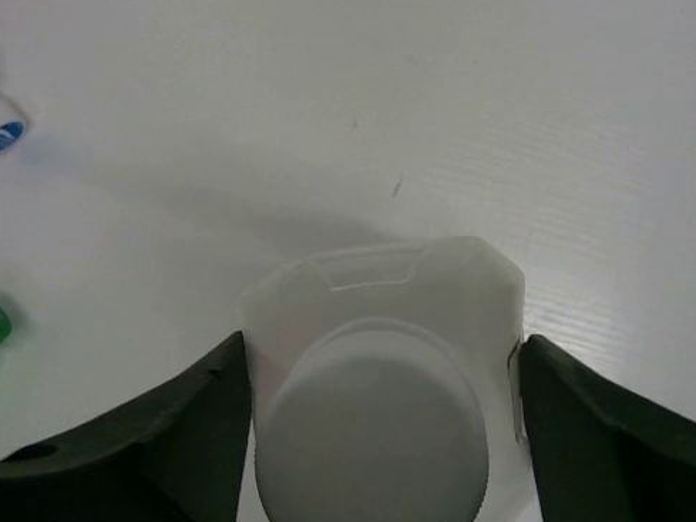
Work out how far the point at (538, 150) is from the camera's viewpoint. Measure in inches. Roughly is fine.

12

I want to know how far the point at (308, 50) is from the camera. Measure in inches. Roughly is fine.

13

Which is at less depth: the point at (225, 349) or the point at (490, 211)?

point at (225, 349)

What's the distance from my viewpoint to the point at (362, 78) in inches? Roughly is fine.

13

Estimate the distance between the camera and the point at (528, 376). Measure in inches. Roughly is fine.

5

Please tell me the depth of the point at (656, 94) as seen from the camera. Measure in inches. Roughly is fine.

12

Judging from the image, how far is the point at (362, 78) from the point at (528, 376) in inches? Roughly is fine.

9

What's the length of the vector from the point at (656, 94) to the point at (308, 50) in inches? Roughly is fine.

8

